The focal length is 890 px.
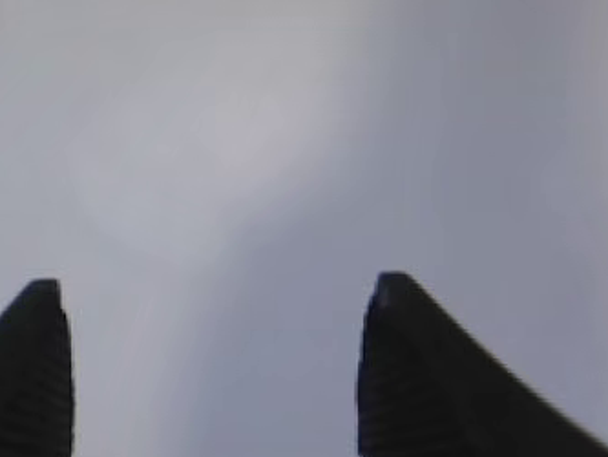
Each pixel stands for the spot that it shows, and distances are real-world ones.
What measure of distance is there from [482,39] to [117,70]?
0.096 m

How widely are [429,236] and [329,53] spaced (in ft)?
0.196

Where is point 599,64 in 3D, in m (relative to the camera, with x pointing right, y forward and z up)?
(0.075, 0.234, 0.042)

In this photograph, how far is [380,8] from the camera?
22.7 cm

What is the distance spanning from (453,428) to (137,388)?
0.677 feet

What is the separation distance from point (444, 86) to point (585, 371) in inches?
3.77

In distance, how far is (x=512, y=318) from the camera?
0.267m

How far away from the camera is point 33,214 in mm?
254

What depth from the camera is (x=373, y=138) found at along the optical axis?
0.797 feet

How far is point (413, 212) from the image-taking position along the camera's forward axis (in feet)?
0.829

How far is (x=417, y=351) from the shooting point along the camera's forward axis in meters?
0.098

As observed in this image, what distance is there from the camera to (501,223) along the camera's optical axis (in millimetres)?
254

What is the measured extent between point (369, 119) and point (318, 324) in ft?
0.212

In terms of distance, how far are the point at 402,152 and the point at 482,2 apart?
1.76 inches

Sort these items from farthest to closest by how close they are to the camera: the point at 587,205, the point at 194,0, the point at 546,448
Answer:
the point at 587,205 → the point at 194,0 → the point at 546,448

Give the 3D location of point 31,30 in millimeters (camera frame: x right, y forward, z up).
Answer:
(-72, 229, 52)

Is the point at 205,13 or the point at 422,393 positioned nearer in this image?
the point at 422,393

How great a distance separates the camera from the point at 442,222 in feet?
0.833

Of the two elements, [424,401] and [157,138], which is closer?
[424,401]

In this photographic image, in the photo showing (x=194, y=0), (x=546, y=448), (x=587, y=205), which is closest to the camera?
(x=546, y=448)

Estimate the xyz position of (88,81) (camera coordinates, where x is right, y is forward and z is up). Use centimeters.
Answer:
(-5.8, 23.6, 3.9)

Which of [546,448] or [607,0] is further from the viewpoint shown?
[607,0]

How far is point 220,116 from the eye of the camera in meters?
0.240
